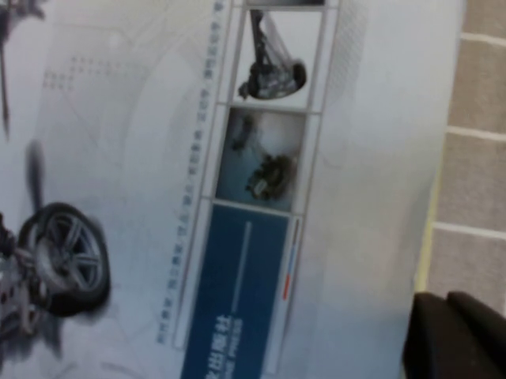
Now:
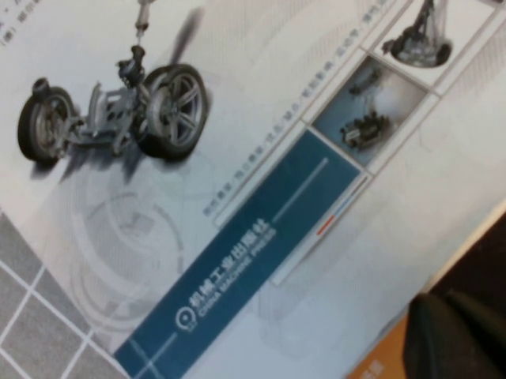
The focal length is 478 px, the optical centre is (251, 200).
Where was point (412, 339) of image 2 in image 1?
on the gripper
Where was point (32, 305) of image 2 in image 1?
out of view
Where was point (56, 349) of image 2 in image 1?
out of view
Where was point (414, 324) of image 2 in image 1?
on the gripper
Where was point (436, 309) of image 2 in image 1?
on the gripper
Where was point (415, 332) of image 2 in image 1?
on the gripper
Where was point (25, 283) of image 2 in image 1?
out of view
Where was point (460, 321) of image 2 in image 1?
on the gripper
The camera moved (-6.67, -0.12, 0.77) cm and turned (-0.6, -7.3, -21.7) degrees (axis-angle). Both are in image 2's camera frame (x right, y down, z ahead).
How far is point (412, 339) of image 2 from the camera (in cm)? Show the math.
Match in image 1: it moves with the camera, so can't triangulate
Estimated depth ≈ 11.4 cm
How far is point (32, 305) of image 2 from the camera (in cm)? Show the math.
Match in image 1: out of view, so can't triangulate
Estimated depth ≈ 27.9 cm
